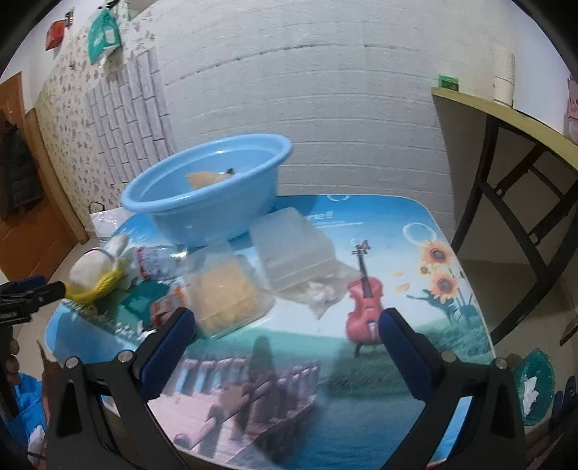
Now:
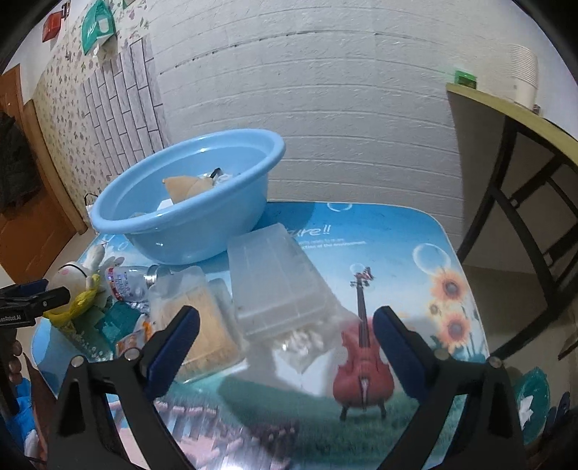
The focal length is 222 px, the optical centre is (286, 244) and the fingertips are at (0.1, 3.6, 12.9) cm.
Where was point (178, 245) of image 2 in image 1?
[203, 226]
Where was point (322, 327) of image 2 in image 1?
[332, 280]
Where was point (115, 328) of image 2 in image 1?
[144, 300]
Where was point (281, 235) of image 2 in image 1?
[294, 214]
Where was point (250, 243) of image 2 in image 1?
[268, 220]
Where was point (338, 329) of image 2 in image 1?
[345, 284]
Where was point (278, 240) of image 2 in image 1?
[292, 218]
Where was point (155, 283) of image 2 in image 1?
[183, 259]
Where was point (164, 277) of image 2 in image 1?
[192, 254]
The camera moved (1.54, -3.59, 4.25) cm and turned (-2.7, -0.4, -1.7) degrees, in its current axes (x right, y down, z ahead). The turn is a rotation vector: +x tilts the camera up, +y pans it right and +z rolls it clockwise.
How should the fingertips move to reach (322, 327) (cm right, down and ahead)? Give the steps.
Same point in image 1: (332, 280)
Lens distortion: too large to triangulate
Estimated depth ≈ 14.4 cm
Right of the camera ≈ 2.5 cm
Down from the camera ≈ 5.7 cm
From the fingertips = (right, down, depth) − fingertips = (2.5, 5.7, 14.4) − (0.1, 3.6, 12.9) = (2.4, 2.1, 1.5) cm
Would closing now pinch that exact spot? no
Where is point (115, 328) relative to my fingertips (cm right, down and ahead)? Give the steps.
Same point in image 1: (144, 300)
Lens distortion: too large to triangulate
Estimated depth ≈ 15.5 cm
Right of the camera ≈ -16.6 cm
Down from the camera ≈ 8.1 cm
From the fingertips = (right, down, depth) − fingertips = (-16.6, 8.1, 15.5) − (0.1, 3.6, 12.9) = (-16.7, 4.5, 2.6) cm
Would closing now pinch that exact spot? no
